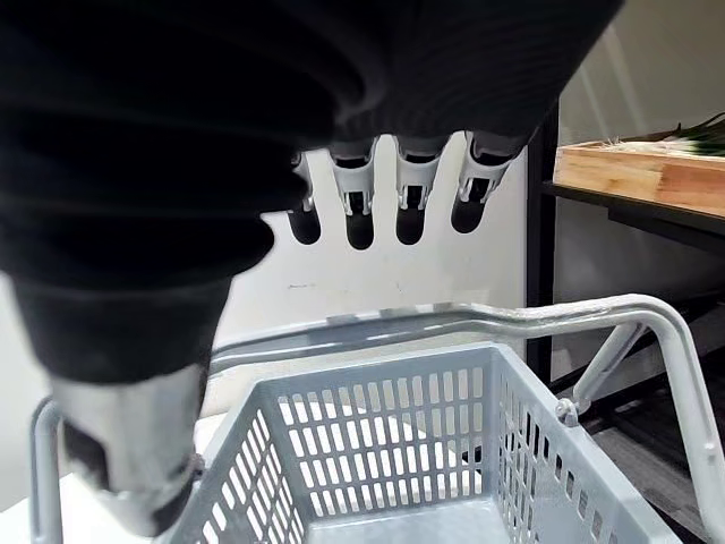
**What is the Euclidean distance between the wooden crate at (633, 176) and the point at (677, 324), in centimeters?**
58.4cm

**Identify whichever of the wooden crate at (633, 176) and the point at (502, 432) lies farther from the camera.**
The wooden crate at (633, 176)

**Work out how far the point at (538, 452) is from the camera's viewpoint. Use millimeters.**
279mm

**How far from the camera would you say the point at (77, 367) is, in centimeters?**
6.4cm

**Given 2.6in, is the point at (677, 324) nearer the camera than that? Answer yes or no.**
No

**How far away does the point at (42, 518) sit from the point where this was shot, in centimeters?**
13.6cm

